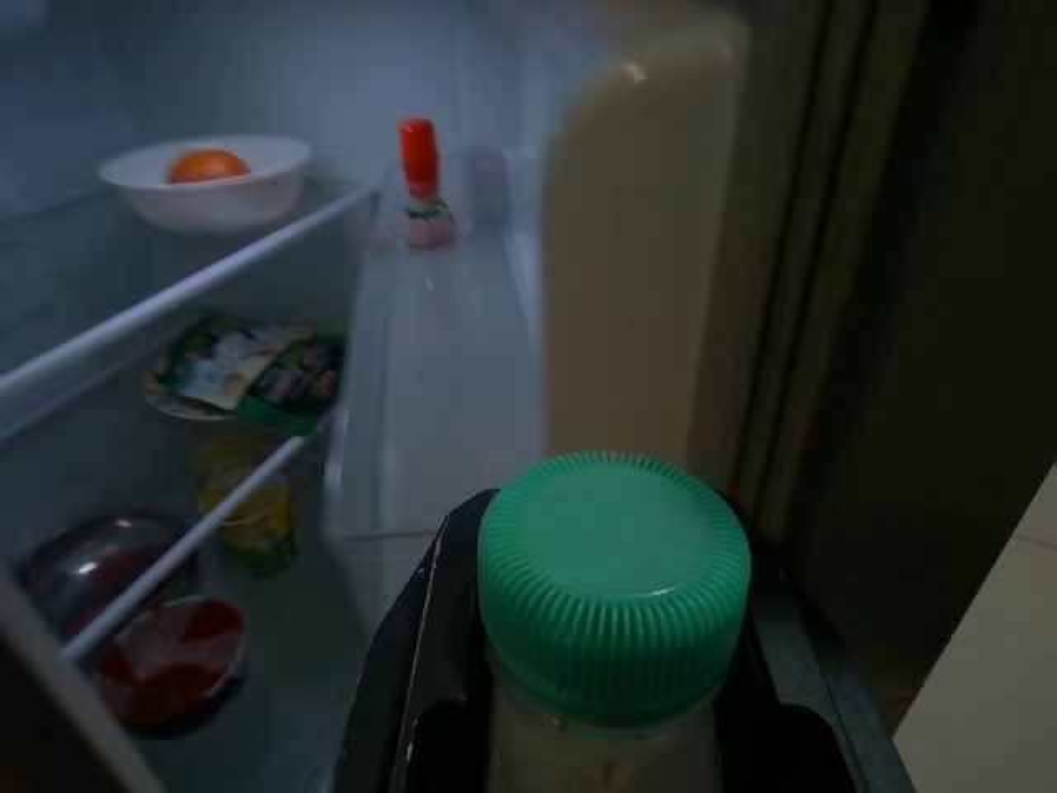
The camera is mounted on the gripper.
(1) From this photo, how wide is the green ribbed cap?
Solution: The green ribbed cap measures 1.0 inches across.
(2) Looking at this photo, what's the depth of the green ribbed cap?
Solution: In camera coordinates, the green ribbed cap has a depth of 2.6 inches.
